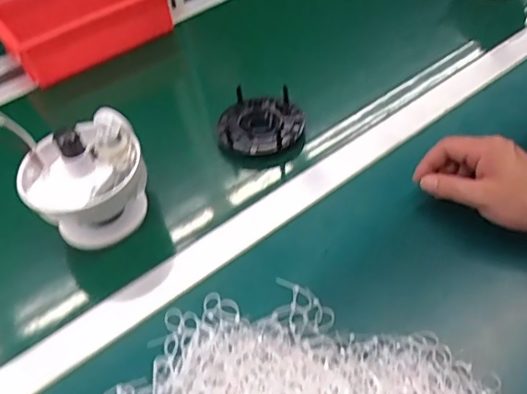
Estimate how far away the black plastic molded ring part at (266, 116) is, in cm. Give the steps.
Edges: (217, 123), (305, 122)
Actual size ≈ 10.1 cm
Size in pixels = sqrt((305 - 217)^2 + (123 - 122)^2) = 88 px
Focal length ≈ 540 px
Distance = focal length * actual size / size in pixels = 540 * 10.1 / 88 = 62.0 cm
